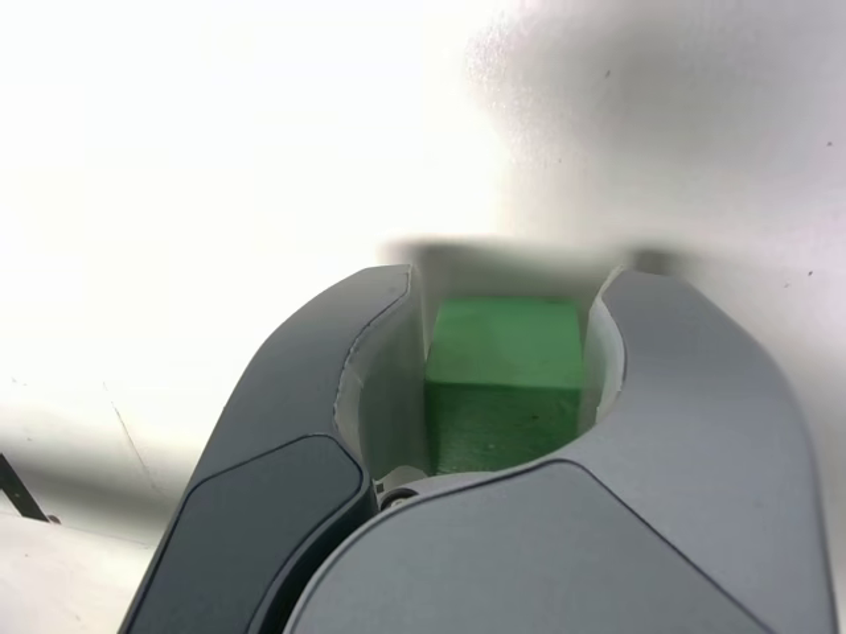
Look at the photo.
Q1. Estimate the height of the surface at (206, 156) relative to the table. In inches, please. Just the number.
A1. 0.0

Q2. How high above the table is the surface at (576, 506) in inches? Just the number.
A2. 3.9

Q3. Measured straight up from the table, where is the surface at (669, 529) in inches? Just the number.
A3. 4.0

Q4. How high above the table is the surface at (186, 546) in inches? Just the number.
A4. 4.3

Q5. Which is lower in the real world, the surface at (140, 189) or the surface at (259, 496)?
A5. surface at (140, 189)

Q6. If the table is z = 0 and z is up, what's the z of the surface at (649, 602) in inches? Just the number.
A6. 4.3

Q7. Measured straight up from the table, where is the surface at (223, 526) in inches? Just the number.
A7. 4.2

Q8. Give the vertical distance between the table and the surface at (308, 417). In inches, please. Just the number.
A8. 3.4

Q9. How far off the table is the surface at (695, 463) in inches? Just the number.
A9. 3.6

